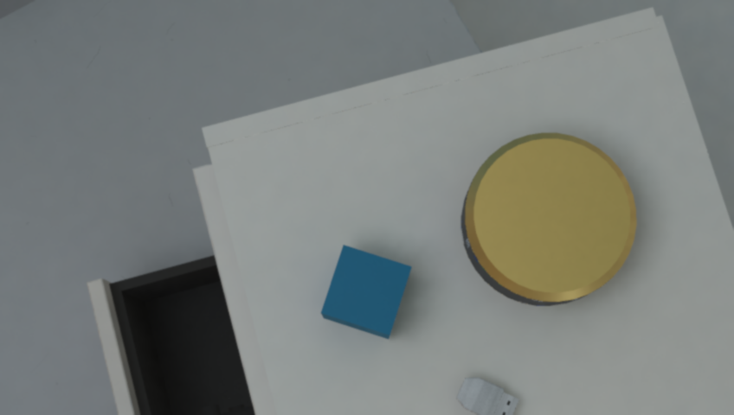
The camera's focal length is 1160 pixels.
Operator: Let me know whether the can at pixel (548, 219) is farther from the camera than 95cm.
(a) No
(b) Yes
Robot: (a)
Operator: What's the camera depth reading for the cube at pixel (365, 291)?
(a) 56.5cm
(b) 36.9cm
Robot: (a)
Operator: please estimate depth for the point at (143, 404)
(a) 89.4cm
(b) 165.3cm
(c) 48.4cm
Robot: (a)
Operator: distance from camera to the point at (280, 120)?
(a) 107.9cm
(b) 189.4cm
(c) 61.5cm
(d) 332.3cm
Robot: (c)
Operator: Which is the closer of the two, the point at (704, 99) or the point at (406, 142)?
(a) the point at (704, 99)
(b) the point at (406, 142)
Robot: (b)
